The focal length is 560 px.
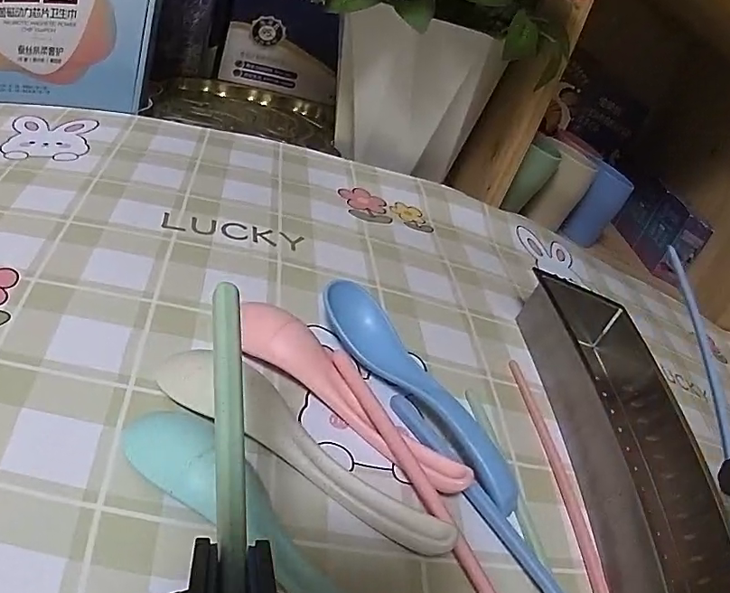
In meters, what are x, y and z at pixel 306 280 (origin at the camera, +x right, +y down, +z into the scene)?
(-0.035, -0.009, 0.334)

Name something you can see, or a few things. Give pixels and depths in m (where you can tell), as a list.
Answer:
- pink spoon (324,376): 0.255 m
- blue spoon (401,362): 0.284 m
- pale green chopstick (229,426): 0.136 m
- pale blue box (35,19): 0.440 m
- blue chopstick (718,402)
- cream spoon (306,457): 0.224 m

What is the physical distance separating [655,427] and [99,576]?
0.344 metres

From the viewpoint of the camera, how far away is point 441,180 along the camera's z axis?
57.5cm

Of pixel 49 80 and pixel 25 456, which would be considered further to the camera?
pixel 49 80

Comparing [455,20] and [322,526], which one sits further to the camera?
[455,20]

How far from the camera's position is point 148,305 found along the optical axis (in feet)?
0.874

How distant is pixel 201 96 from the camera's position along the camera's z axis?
0.613 meters

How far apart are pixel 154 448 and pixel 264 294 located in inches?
5.01

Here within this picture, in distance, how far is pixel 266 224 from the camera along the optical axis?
369 mm

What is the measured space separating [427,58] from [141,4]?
0.894 ft

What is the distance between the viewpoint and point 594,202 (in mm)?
649

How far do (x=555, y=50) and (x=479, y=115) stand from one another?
13.0 cm

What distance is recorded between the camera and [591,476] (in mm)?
278

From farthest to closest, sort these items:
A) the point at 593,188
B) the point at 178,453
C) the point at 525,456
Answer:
the point at 593,188 > the point at 525,456 > the point at 178,453

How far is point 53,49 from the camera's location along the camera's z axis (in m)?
0.465

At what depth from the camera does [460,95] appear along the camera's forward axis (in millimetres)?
490

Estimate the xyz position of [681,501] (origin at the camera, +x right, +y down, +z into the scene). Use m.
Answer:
(0.209, 0.112, 0.296)
